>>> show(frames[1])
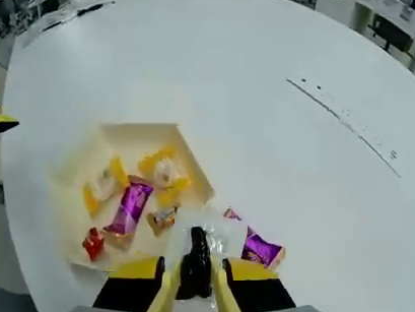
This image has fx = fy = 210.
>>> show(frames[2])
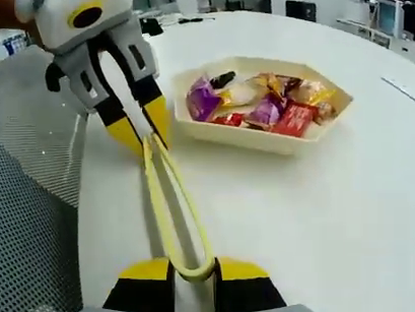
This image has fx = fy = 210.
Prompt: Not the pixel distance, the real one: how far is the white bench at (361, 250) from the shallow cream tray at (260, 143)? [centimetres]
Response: 11.6 cm

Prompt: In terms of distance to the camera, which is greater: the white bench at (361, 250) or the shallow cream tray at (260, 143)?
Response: The shallow cream tray

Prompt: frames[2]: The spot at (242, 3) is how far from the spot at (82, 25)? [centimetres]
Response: 586.7 cm

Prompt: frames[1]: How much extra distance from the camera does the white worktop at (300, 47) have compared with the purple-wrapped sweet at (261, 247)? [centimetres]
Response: 26.4 cm

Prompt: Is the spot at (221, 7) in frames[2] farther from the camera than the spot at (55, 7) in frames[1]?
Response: Yes

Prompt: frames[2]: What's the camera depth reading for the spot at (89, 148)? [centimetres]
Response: 22.4 cm

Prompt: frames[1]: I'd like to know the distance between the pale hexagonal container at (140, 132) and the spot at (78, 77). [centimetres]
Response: 29.7 cm

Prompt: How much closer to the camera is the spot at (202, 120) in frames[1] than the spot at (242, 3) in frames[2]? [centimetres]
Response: 412.0 cm

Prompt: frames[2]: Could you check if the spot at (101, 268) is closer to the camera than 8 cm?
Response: No

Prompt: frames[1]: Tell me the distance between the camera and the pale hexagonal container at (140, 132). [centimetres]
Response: 29.2 cm

